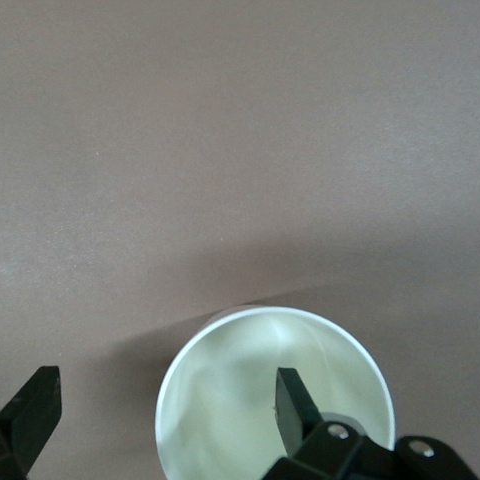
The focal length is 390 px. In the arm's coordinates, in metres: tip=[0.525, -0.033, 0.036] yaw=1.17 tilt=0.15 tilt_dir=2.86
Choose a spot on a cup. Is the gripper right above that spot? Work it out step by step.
Cup: at (216, 429)
Going straight down, the gripper lands at: (167, 390)
Offset right in the picture ~ 0.020 m
Offset up in the picture ~ -0.027 m
Picture right, in the arm's axes = (cos(yaw), sin(yaw)) = (cos(1.17), sin(1.17)) = (0.390, 0.921)
Picture up, in the arm's axes = (-sin(yaw), cos(yaw)) = (-0.921, 0.390)
Move = offset right * picture right + offset up * picture up = 0.020 * (0.390, 0.921) + (-0.027) * (-0.921, 0.390) = (0.033, 0.008) m
Goal = tip + move = (0.525, -0.033) + (0.033, 0.008) = (0.558, -0.025) m
Length of the move = sqrt(0.033**2 + 0.008**2) = 0.034 m
Lined up (within 0.02 m)? 0.034 >= 0.02, so no
